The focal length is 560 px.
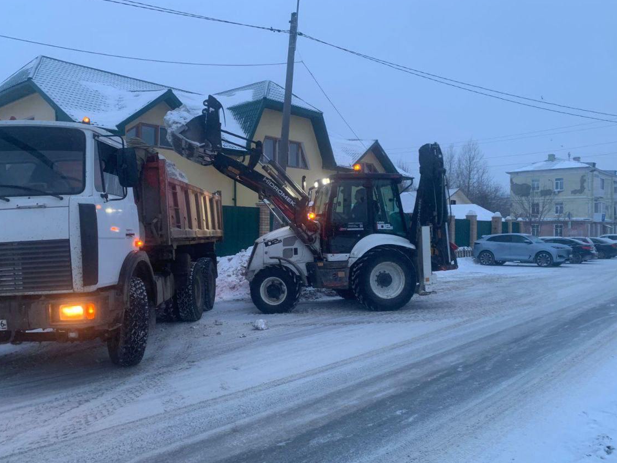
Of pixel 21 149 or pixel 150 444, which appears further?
pixel 21 149

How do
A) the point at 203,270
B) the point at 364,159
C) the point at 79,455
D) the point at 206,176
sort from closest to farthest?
the point at 79,455 < the point at 203,270 < the point at 206,176 < the point at 364,159

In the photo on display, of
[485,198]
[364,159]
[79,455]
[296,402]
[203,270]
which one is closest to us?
[79,455]

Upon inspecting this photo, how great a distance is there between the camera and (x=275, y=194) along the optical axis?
11.6 m

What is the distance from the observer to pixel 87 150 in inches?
238

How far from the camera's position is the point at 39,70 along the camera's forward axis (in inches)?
797

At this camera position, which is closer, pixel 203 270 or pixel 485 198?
pixel 203 270

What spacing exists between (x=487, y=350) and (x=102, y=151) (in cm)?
579

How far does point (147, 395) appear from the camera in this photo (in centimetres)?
586

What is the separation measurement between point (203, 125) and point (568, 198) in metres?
61.2

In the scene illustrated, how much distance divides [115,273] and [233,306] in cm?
639

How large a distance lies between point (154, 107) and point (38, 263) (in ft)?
53.2

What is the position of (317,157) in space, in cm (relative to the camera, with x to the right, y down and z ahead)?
(41, -360, 2711)

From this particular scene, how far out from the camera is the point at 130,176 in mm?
6301

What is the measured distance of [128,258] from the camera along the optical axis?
6513 mm

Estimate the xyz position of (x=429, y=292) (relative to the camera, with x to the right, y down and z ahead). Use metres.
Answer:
(2.50, 1.27, 11.46)

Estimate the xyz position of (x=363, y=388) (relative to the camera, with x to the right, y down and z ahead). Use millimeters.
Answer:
(613, 1741, 6134)

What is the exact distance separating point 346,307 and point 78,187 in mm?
7356

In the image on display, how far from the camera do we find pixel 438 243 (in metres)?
11.8

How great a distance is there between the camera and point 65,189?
228 inches

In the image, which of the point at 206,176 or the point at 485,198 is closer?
the point at 206,176

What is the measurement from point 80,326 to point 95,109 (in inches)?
619

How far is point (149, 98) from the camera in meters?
20.4
